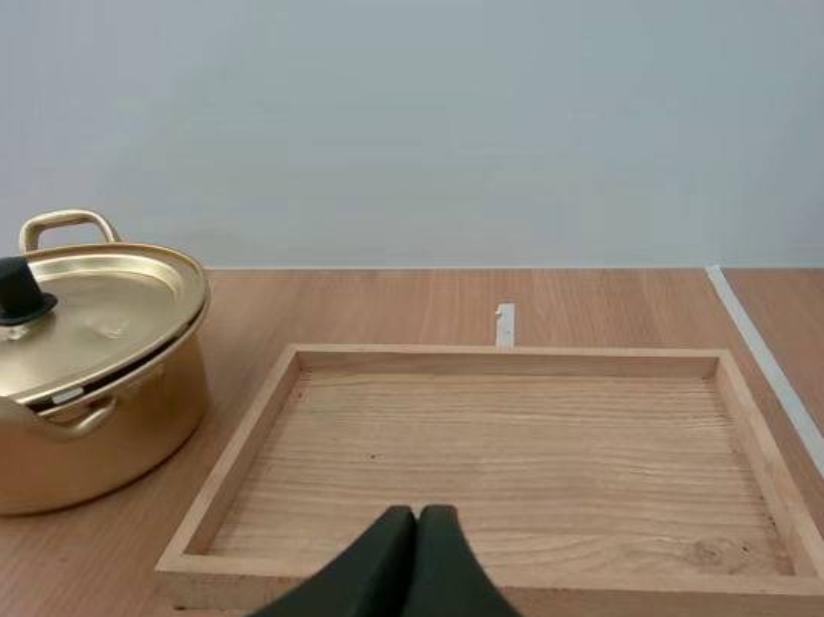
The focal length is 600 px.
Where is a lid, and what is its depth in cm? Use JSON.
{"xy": [128, 297], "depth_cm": 31.1}
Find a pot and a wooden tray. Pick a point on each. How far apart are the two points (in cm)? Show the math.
Pot: pixel (102, 389), depth ≈ 25.0 cm
Wooden tray: pixel (623, 491), depth ≈ 27.6 cm
Offset across the image ≈ 23.2 cm
Depth offset = 27.6 − 25.0 = 2.6 cm
Distance = √(offset across the image² + depth offset²) = √(23.2² + 2.6²) = 23.3 cm
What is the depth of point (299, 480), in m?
0.286
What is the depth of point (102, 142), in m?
0.437
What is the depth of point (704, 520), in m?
0.261
